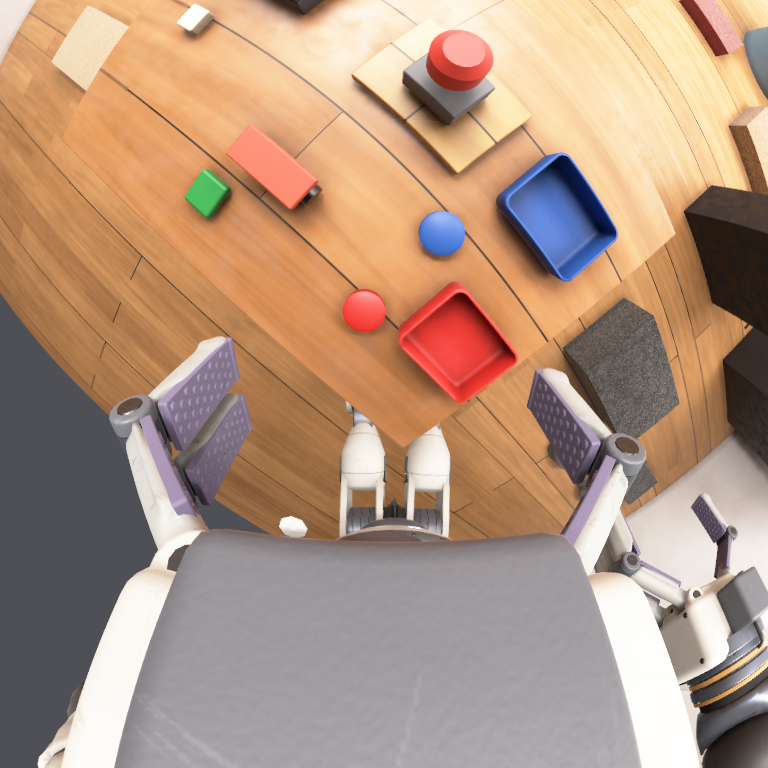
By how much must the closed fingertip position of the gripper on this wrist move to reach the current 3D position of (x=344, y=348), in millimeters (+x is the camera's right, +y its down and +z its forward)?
(-45, -40, 238)

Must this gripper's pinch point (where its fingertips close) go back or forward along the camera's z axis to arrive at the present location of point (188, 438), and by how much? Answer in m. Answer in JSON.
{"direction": "back", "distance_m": 0.041}

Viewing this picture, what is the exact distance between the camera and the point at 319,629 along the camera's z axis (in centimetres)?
1.6

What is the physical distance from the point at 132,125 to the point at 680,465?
8.941ft

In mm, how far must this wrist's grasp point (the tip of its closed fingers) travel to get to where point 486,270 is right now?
244

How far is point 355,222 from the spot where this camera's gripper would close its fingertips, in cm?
23.2

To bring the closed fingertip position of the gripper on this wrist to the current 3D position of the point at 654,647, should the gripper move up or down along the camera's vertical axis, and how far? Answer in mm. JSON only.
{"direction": "down", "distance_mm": 34}

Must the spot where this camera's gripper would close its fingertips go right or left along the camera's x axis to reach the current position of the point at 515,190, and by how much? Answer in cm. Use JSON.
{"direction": "right", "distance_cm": 11.4}

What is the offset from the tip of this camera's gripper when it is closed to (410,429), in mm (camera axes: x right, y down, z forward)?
(33, 57, 294)

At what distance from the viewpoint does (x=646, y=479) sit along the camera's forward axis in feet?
4.997

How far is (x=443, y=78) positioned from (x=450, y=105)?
1.81 inches

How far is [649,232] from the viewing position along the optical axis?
27.8 centimetres

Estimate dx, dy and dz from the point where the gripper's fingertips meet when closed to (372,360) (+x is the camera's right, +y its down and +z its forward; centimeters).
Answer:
(-1.4, -2.7, 24.5)

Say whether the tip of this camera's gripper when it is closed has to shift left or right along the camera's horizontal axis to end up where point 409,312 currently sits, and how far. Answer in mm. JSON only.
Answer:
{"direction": "right", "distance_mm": 26}

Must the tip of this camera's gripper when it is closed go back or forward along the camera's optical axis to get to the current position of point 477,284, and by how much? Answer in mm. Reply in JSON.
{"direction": "forward", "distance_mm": 196}

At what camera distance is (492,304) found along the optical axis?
33.9 cm

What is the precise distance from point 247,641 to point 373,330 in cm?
35.2

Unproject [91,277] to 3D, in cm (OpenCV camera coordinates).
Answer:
(-131.3, -47.8, 105.9)

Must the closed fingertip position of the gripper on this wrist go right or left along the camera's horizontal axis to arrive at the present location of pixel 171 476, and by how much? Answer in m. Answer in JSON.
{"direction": "left", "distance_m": 0.045}

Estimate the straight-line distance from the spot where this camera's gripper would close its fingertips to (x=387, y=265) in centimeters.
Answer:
22.4
